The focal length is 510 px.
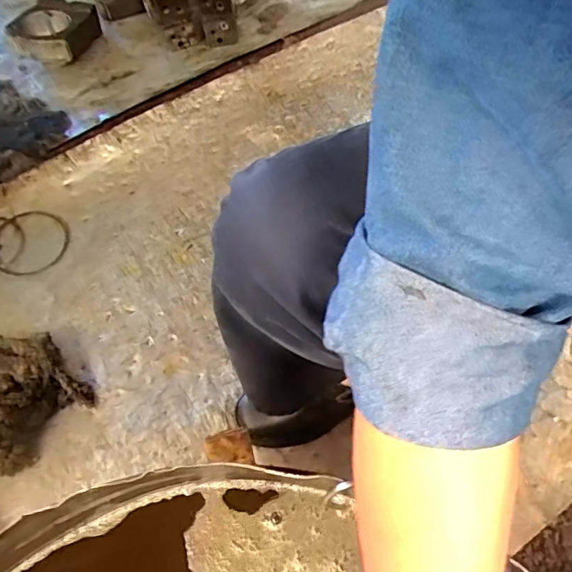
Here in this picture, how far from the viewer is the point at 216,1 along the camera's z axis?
3.108 ft

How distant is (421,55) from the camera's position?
17.2cm

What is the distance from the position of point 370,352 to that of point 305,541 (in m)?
0.25

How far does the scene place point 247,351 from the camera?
41.8 cm

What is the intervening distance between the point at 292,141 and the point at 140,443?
0.57 meters

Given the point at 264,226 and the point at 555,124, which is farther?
the point at 264,226

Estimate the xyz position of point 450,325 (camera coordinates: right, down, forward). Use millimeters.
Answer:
(65, 15, 199)

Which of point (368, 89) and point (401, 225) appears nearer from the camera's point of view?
point (401, 225)

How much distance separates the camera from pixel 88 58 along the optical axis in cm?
110.2

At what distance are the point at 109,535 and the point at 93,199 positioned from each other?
664 mm

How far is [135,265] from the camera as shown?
0.88m

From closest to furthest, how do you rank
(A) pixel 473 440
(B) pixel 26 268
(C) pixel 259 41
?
(A) pixel 473 440
(B) pixel 26 268
(C) pixel 259 41

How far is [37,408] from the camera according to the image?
74.4 centimetres

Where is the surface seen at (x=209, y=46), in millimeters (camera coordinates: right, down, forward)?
(-156, -488, 1030)

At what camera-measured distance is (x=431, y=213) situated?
0.19m

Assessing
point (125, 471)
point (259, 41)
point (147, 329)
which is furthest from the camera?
point (259, 41)

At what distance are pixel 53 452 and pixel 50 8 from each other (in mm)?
945

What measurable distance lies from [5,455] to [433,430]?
0.69 meters

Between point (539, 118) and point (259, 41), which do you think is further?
point (259, 41)

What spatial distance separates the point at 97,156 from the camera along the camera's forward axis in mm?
946

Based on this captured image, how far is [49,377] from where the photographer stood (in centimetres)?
76.7

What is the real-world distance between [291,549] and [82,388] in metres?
0.49

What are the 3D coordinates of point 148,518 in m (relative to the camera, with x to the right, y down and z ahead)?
(-0.110, 0.187, 0.417)
